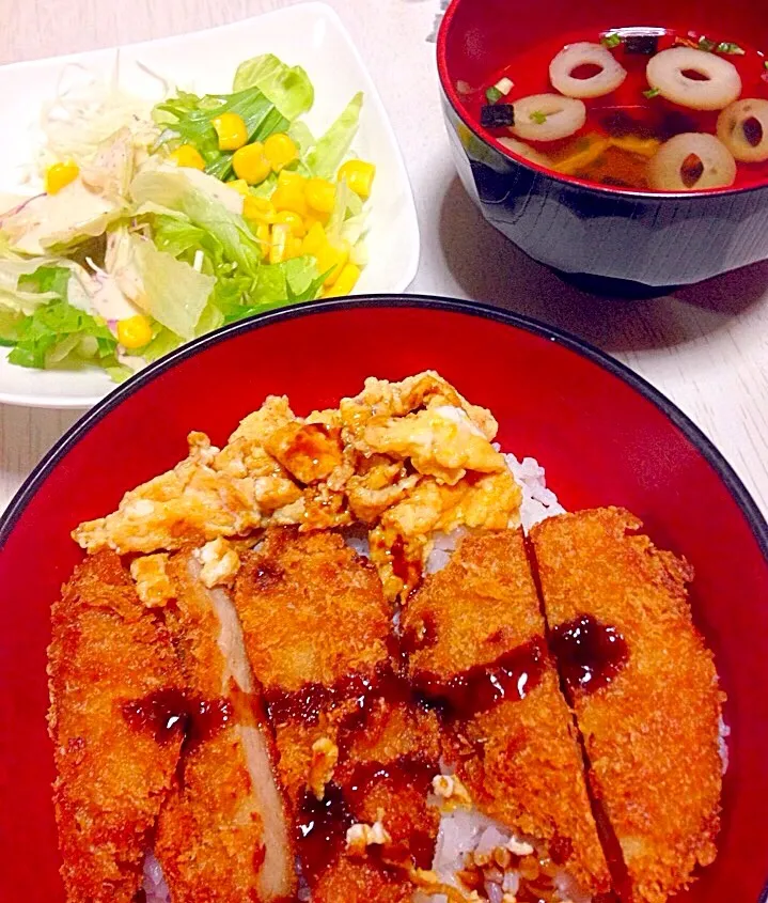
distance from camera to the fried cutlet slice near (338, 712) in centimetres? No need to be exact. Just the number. 27
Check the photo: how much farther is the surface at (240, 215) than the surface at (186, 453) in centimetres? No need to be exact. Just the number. 5
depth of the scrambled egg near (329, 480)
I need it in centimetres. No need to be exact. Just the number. 30
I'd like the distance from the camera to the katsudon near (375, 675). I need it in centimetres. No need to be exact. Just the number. 28
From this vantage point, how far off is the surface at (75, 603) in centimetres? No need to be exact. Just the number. 28
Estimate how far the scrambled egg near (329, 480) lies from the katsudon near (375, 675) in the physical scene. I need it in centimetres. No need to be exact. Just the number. 5
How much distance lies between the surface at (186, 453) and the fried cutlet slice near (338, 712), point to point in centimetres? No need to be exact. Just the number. 8
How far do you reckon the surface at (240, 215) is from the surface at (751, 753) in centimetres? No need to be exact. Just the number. 20
